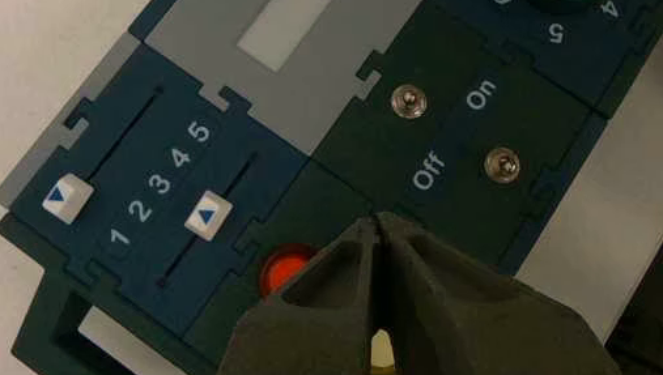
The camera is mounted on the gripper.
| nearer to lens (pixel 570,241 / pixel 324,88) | Pixel 324,88. |
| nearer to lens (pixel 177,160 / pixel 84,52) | Pixel 177,160. |
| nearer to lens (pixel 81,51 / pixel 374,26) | Pixel 374,26. |
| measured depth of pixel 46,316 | 10.1 in. |
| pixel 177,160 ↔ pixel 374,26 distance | 4.5 in. |
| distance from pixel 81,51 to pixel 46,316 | 7.0 in. |
